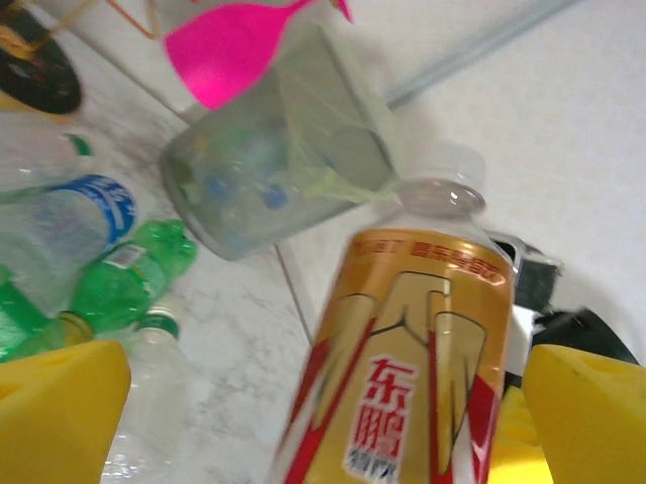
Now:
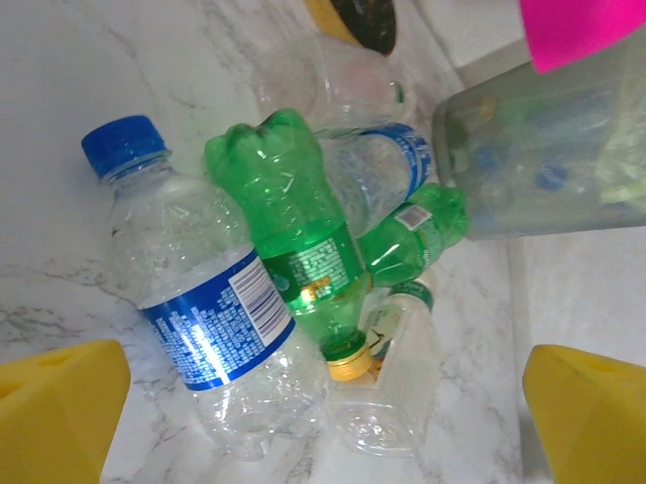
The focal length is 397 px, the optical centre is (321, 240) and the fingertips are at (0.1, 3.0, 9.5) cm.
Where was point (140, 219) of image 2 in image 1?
out of view
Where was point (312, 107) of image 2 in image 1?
out of view
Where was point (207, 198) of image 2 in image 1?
out of view
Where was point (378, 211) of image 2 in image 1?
[63, 260]
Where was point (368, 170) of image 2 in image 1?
[39, 225]
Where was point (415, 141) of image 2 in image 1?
[105, 187]
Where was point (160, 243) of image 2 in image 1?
out of view
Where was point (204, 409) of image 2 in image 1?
out of view
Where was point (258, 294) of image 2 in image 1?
out of view
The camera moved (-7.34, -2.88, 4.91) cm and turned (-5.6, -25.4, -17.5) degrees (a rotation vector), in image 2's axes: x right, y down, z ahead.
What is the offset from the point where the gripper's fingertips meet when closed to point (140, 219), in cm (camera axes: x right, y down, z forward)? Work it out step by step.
In image 1: out of view, so can't triangulate
Depth by eye ≈ 15.1 cm
Right of the camera = (x − centre x) × depth ÷ focal length = (140 − 321) × 15.1 ÷ 397 = -6.9 cm
Down from the camera = (y − centre y) × depth ÷ focal length = (219 − 240) × 15.1 ÷ 397 = -0.8 cm
Offset = (right, down, depth) − fingertips = (-6.9, -0.8, 15.1) − (0.1, 3.0, 9.5) = (-7.0, -3.8, 5.6) cm
Would the fingertips close on that exact spot? no
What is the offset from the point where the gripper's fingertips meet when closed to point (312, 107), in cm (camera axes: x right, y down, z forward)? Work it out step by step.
In image 1: out of view, so can't triangulate
Depth by eye ≈ 24.2 cm
Right of the camera = (x − centre x) × depth ÷ focal length = (312 − 321) × 24.2 ÷ 397 = -0.5 cm
Down from the camera = (y − centre y) × depth ÷ focal length = (107 − 240) × 24.2 ÷ 397 = -8.1 cm
Offset = (right, down, depth) − fingertips = (-0.5, -8.1, 24.2) − (0.1, 3.0, 9.5) = (-0.6, -11.1, 14.7) cm
Would the fingertips close on that exact spot? no
